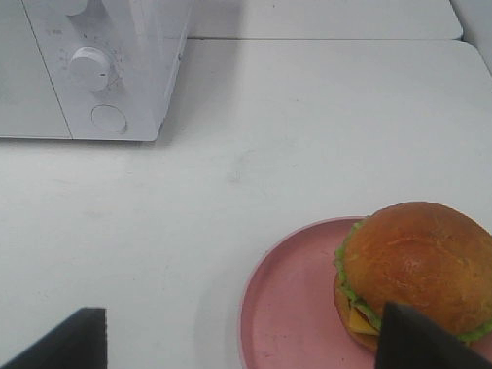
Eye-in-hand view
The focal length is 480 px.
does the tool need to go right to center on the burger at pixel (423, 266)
yes
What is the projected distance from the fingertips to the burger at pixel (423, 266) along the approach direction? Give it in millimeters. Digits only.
169
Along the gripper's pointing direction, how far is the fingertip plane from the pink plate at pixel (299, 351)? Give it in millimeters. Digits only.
216
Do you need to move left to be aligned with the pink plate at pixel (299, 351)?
no
